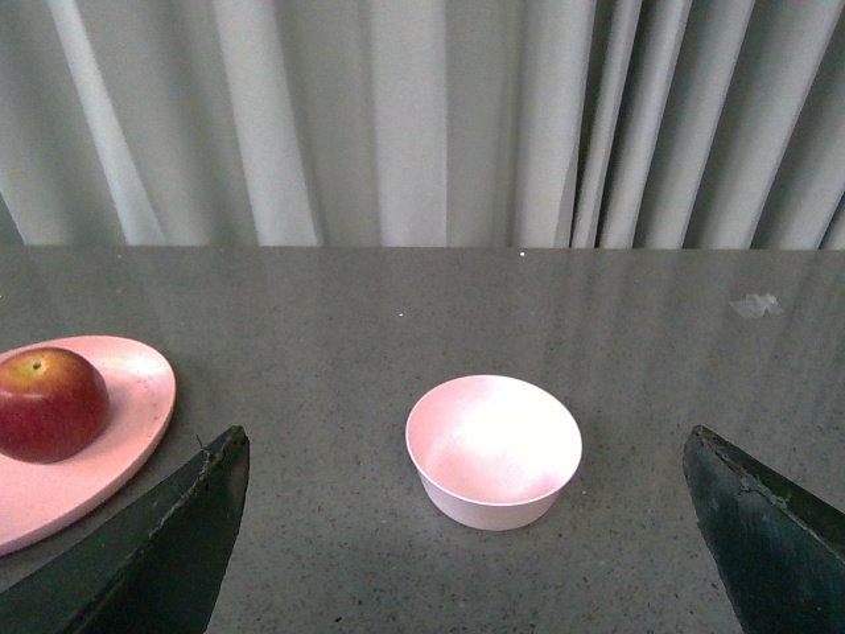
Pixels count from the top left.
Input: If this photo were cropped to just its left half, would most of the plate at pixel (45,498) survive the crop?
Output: Yes
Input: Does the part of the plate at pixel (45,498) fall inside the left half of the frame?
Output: Yes
